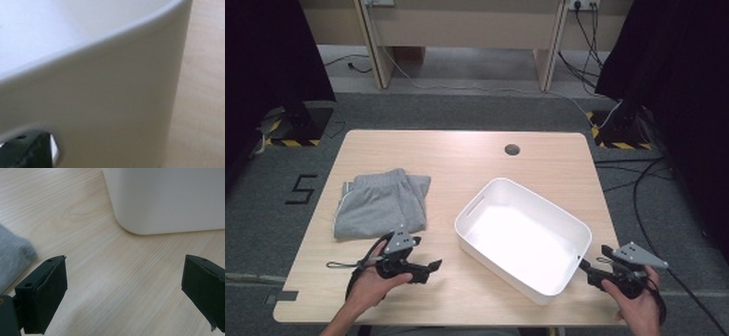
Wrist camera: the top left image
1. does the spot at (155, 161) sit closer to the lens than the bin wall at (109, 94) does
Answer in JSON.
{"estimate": false}
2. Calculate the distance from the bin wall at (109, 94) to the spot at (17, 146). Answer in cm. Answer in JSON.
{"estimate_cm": 2.9}
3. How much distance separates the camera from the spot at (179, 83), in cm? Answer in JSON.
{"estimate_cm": 20.8}
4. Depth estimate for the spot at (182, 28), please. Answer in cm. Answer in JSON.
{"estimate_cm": 9.5}
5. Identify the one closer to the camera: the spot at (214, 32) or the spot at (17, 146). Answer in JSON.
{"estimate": "spot at (17, 146)"}
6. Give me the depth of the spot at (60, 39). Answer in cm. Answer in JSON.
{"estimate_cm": 24.1}
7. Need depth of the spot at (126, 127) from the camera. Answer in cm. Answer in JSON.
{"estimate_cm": 10.9}
